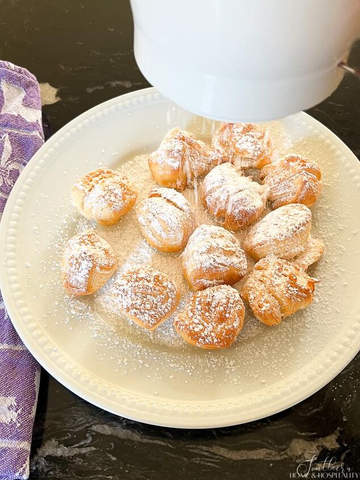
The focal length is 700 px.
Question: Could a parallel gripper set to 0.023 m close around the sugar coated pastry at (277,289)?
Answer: no

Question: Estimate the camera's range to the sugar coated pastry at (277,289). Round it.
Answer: 21 in

